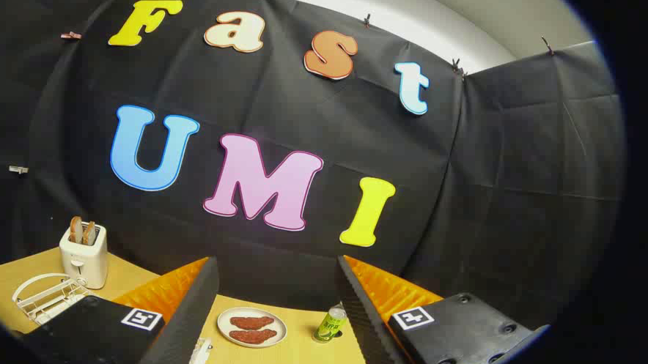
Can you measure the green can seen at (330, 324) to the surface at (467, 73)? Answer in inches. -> 56.4 inches.
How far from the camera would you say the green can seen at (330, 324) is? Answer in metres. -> 0.545 metres.
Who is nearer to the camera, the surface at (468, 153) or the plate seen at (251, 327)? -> The plate seen at (251, 327).
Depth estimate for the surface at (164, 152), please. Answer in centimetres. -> 66.7 centimetres.
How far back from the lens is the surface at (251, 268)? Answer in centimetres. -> 77.7 centimetres.
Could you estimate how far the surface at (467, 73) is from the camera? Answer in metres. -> 1.026 metres.
